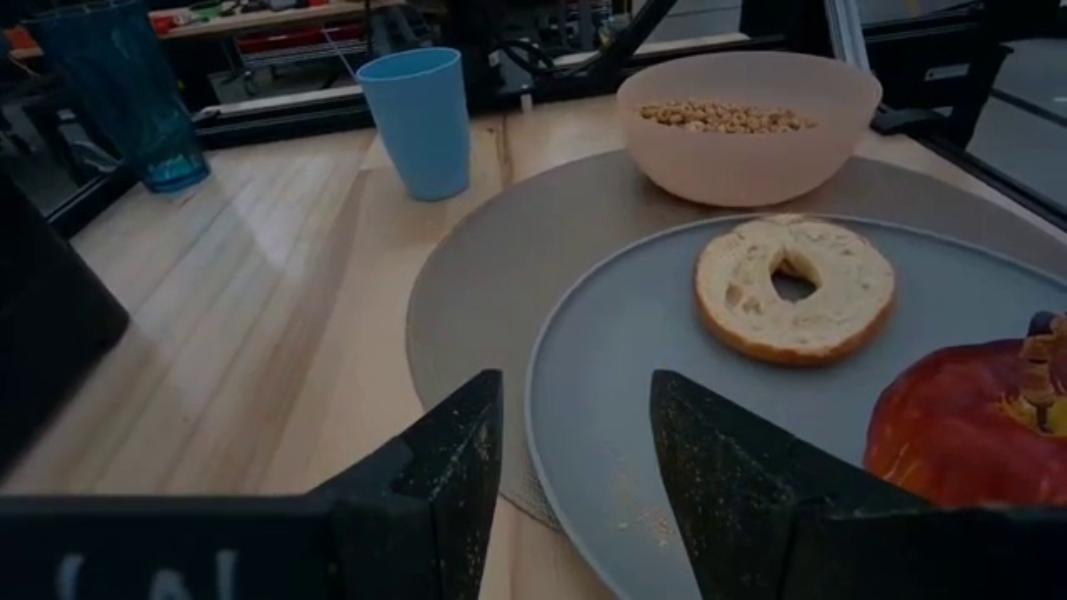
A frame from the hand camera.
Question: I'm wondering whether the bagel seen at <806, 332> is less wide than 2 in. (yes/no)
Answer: no

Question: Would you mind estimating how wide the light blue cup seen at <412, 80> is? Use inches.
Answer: It measures about 2.6 in.

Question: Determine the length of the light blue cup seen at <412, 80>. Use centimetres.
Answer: Around 11.7 cm long.

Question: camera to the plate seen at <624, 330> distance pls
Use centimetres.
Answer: Its depth is about 28.0 cm.

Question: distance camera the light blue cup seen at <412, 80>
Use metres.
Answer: It's roughly 0.374 m from the lens.

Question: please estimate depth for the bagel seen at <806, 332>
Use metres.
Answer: It's 0.252 m away.

